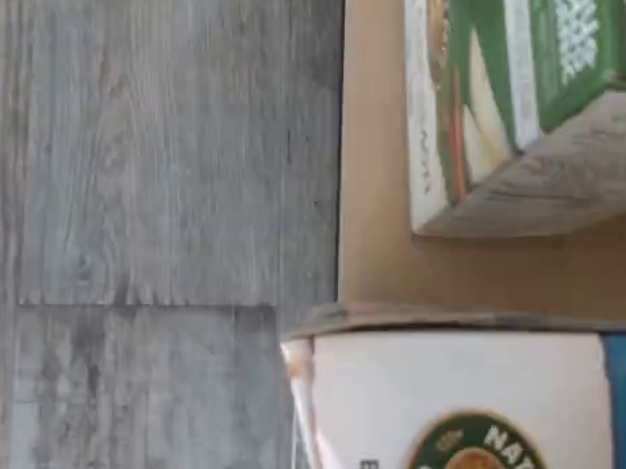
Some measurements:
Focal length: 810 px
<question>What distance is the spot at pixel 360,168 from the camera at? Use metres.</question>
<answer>Maybe 0.343 m.</answer>
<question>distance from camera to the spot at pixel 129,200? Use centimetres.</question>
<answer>42.1 cm, roughly.</answer>
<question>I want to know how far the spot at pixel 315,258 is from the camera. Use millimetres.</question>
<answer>I'd say 416 mm.</answer>
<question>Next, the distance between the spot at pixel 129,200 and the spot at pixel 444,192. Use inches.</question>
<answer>Close to 8.2 in.</answer>
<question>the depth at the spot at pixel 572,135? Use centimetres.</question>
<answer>Approximately 16.9 cm.</answer>
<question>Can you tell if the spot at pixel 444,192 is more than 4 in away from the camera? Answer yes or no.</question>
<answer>yes</answer>
